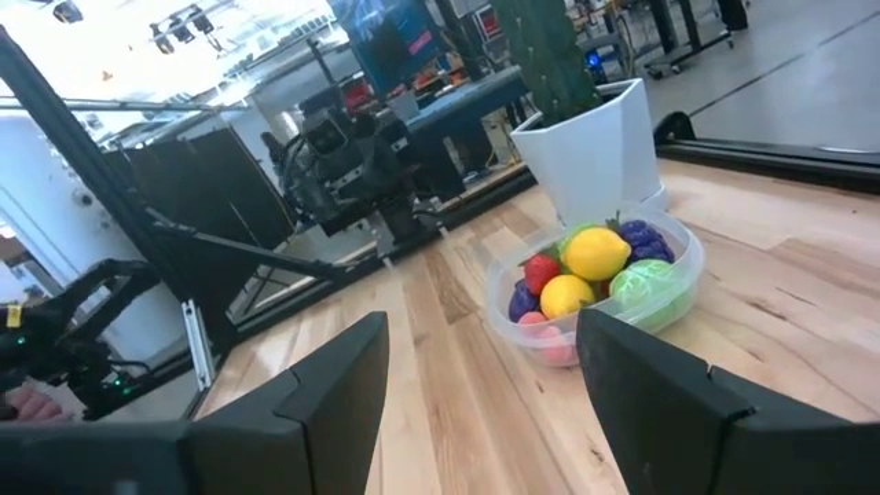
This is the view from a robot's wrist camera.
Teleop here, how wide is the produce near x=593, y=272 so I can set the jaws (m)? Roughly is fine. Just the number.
0.05
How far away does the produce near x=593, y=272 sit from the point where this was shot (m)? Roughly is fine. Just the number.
0.35
